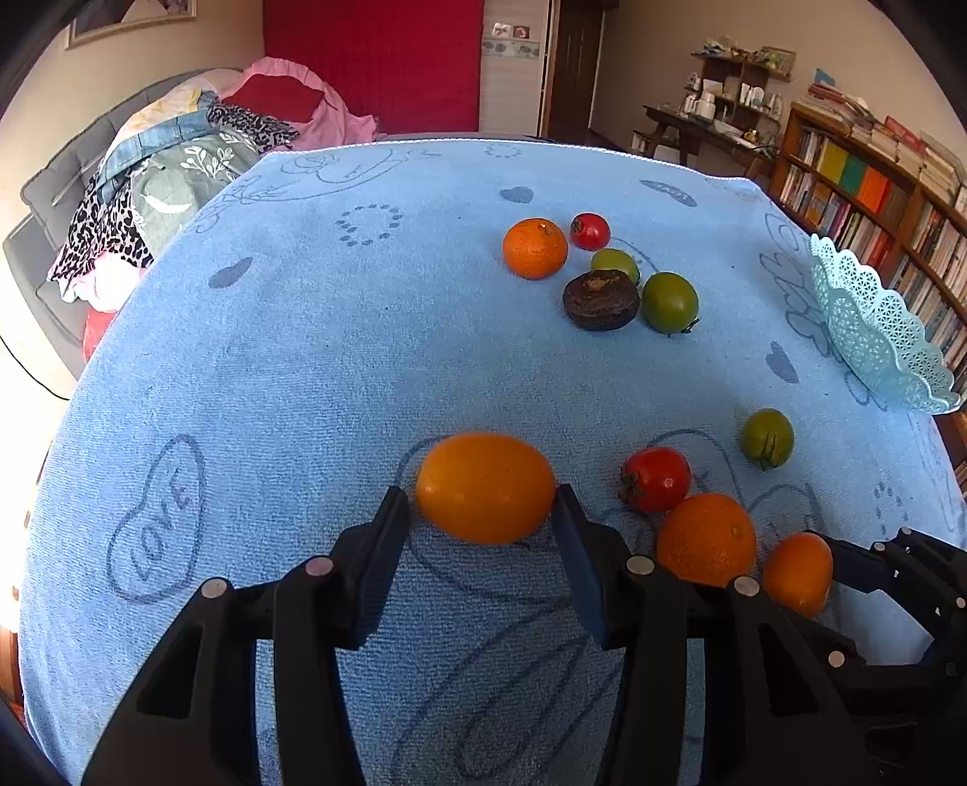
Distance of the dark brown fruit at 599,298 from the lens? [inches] Approximately 7.0 in
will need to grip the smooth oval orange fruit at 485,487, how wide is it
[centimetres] Approximately 4.2 cm
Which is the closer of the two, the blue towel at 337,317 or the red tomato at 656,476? The red tomato
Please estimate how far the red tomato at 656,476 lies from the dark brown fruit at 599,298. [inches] Approximately 3.8 in
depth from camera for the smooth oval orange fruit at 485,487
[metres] Approximately 0.103 m
